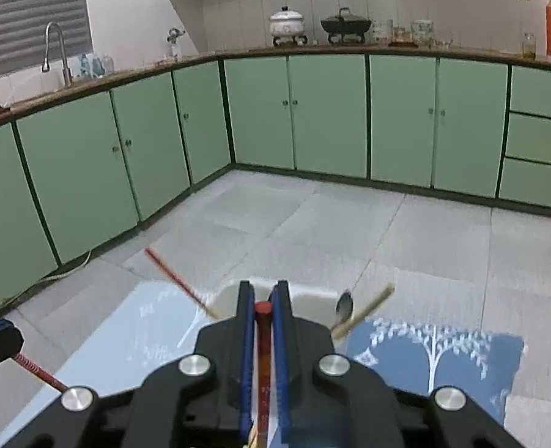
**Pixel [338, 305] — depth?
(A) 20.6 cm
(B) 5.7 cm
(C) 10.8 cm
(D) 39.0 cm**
D

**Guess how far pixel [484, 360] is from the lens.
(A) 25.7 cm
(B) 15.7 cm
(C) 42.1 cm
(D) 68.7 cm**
C

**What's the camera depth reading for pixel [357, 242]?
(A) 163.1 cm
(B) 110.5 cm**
A

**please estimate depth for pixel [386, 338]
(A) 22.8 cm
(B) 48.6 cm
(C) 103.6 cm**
B

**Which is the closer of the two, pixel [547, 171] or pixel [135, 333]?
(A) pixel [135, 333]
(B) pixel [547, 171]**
A

